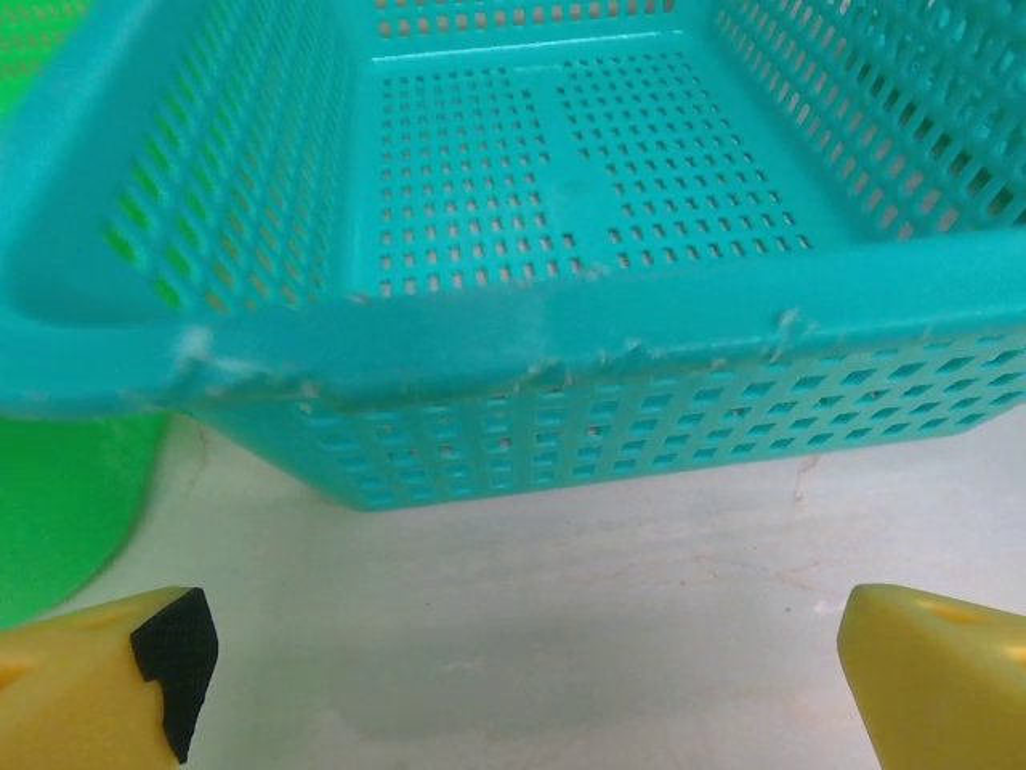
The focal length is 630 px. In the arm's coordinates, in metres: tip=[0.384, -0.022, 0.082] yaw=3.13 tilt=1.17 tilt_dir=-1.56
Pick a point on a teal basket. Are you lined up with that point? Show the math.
Teal basket: at (446, 249)
Where the gripper would land, going straight down: (536, 730)
Offset right in the image ≈ -0.032 m
Offset up in the image ≈ 0.167 m
Image right, in the arm's axes = (cos(yaw), sin(yaw)) = (cos(3.13), sin(3.13)) = (-1.000, 0.012)
Image up, in the arm's axes = (-sin(yaw), cos(yaw)) = (-0.012, -1.000)
Move = offset right * image right + offset up * image up = -0.032 * (-1.000, 0.012) + 0.167 * (-0.012, -1.000) = (0.030, -0.167) m
New position = tip + move = (0.384, -0.022) + (0.030, -0.167) = (0.414, -0.189) m
Distance to move = sqrt(0.030^2 + (-0.167)^2) = 0.170 m
Lined up (within 0.02 m)? 0.170 >= 0.02, so no
